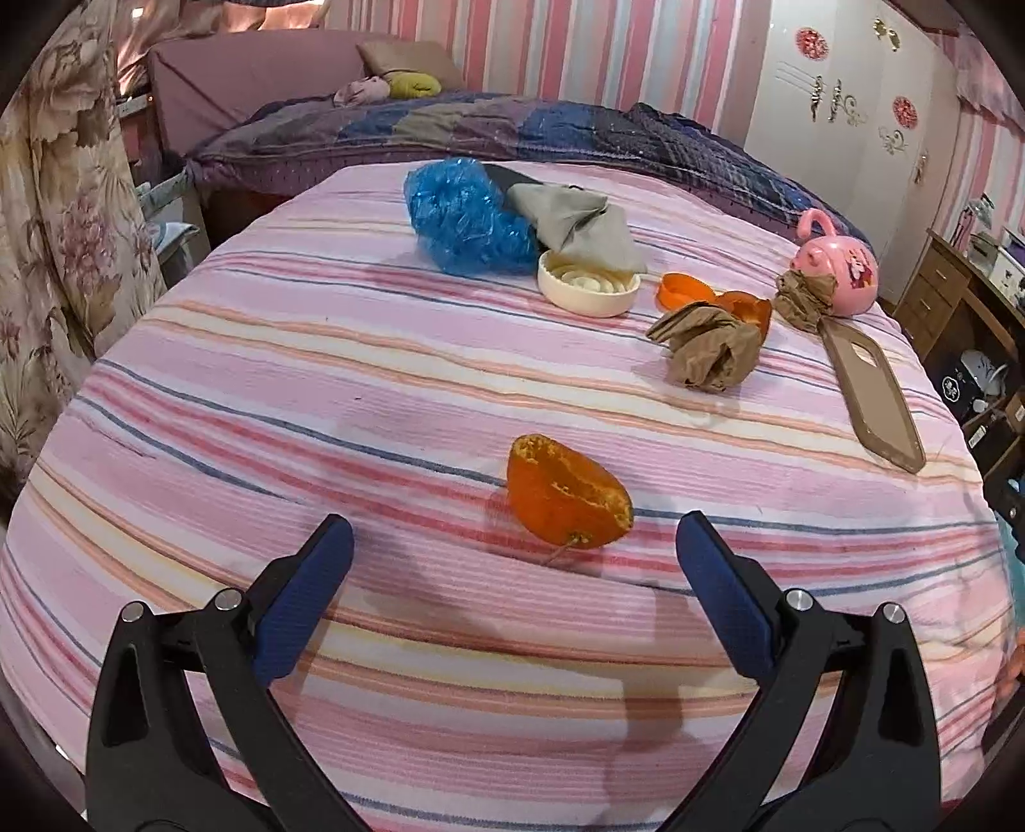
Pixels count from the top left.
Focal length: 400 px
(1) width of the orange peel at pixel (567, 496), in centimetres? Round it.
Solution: About 4 centimetres.
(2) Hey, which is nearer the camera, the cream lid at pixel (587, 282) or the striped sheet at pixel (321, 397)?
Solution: The striped sheet.
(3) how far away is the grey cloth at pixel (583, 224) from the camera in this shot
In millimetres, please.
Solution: About 233 millimetres.
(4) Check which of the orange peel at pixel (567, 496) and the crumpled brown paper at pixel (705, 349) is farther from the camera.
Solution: The crumpled brown paper.
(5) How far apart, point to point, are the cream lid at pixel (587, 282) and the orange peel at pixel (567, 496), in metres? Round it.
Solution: About 0.15 metres.
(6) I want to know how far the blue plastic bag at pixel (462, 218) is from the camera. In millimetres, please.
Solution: About 200 millimetres.
